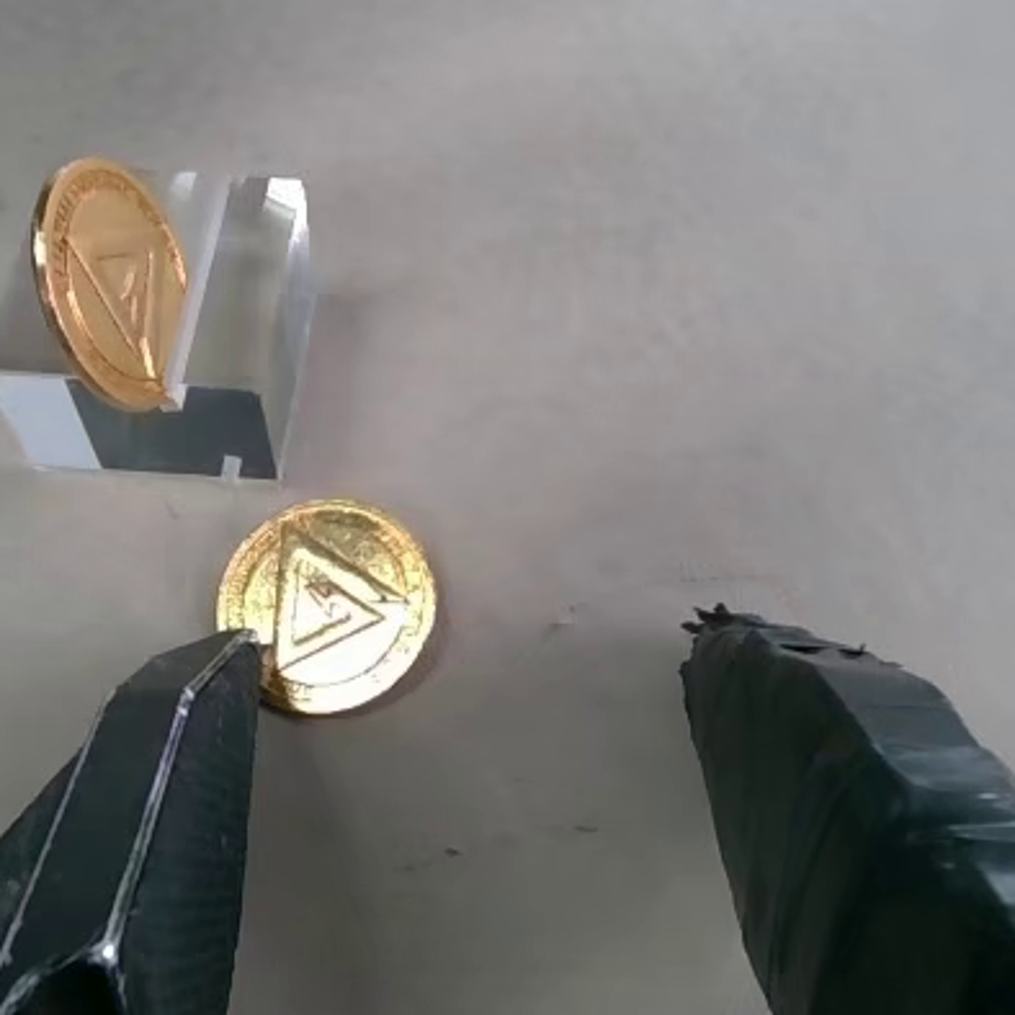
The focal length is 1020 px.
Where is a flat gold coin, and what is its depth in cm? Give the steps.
Pixel: (328, 609)
Edges: (273, 519), (390, 692)
Apparent size = sqrt((390 - 273)**2 + (692 - 519)**2) = 209 px
Physical size ~ 2.3 cm
Depth = focal length * physical size / apparent size = 1020 * 2.3 / 209 = 11.2 cm
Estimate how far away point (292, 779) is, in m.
0.101
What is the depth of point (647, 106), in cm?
14.0
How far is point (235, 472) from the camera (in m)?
0.116
